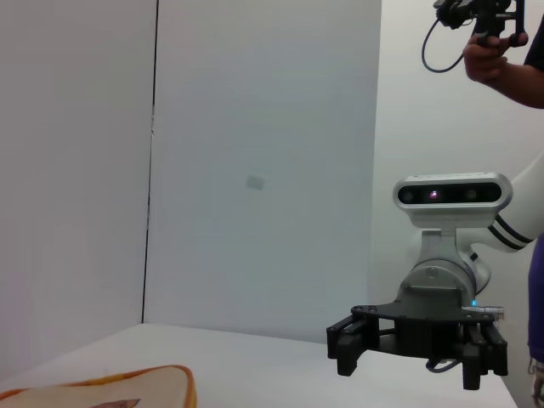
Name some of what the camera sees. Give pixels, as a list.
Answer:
- bag (145, 387)

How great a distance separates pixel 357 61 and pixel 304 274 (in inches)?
13.42

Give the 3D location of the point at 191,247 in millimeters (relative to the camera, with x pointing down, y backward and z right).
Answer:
(70, -869, -125)

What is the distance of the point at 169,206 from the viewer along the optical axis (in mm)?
875

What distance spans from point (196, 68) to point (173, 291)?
14.78 inches

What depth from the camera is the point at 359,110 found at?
31.26 inches

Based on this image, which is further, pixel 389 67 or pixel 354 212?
pixel 389 67

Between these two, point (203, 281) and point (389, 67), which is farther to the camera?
point (389, 67)

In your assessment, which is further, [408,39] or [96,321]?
[408,39]

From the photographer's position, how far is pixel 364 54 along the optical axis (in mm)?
785

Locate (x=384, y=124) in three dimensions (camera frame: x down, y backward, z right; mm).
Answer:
(-251, -1589, 362)

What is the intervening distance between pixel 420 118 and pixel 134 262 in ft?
3.385

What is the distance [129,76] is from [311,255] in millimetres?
396

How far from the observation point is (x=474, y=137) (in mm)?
1515

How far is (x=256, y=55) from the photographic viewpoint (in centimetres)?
82.9

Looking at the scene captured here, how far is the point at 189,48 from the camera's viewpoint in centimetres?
84.3

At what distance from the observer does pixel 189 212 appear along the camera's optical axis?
34.05 inches

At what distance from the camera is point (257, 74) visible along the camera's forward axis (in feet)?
2.727
